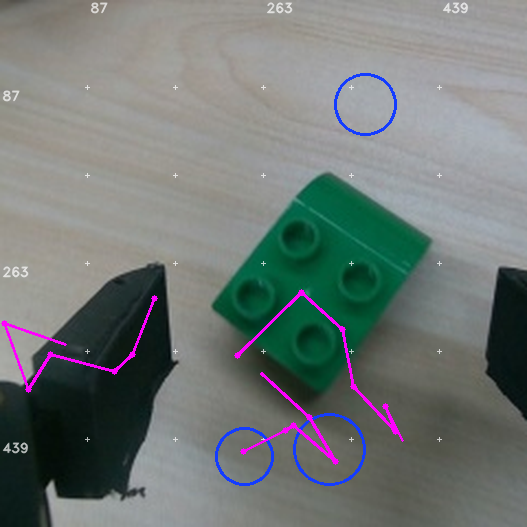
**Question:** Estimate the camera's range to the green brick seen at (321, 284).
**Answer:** Roughly 105 mm.

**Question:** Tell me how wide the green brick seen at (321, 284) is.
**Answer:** Maybe 43 mm.

